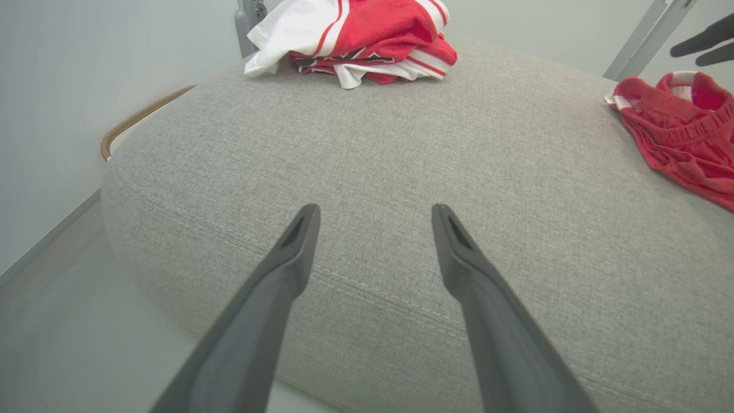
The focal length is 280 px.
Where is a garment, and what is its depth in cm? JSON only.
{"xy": [350, 39], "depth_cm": 25.2}
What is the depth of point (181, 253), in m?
0.203
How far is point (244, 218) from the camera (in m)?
0.194
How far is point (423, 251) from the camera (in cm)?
18.5
